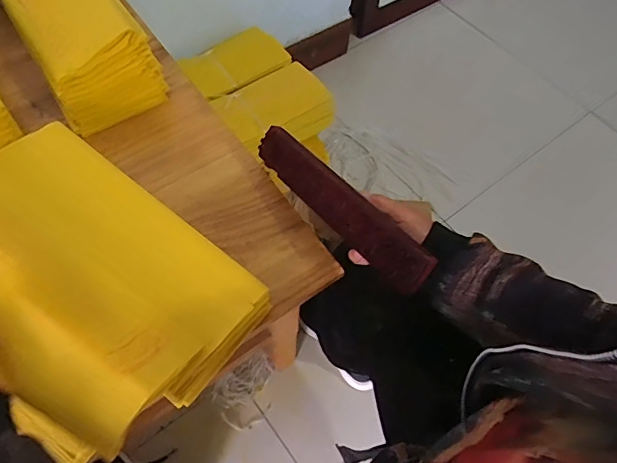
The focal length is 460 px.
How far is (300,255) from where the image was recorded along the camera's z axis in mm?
533

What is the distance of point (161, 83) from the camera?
2.020 ft

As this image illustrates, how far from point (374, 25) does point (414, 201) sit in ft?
1.909

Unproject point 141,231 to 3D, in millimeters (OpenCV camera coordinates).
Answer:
(-160, 0, 442)

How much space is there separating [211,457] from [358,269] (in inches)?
22.60

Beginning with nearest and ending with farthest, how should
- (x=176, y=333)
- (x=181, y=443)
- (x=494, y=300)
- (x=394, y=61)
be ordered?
(x=176, y=333) → (x=494, y=300) → (x=181, y=443) → (x=394, y=61)

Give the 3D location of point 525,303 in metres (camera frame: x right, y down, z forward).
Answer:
(0.204, 0.067, 0.432)

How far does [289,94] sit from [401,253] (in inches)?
22.10

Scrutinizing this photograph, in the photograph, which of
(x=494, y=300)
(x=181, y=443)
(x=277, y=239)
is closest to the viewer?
(x=494, y=300)

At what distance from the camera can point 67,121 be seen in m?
0.594

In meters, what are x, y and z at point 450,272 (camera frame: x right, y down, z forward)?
(0.142, 0.041, 0.460)

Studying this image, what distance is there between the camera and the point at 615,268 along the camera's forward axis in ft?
4.425

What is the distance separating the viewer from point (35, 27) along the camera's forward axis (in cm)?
56.2

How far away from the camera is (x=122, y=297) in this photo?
0.395m

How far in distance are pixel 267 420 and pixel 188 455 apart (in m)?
0.158

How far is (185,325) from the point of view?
15.48 inches

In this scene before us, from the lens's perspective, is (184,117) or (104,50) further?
(184,117)

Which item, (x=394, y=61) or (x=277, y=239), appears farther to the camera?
(x=394, y=61)

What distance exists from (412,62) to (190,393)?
140.6 cm

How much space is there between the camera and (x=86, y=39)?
53.8 centimetres

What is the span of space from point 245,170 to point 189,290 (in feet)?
0.714

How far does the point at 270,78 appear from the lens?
2.906ft
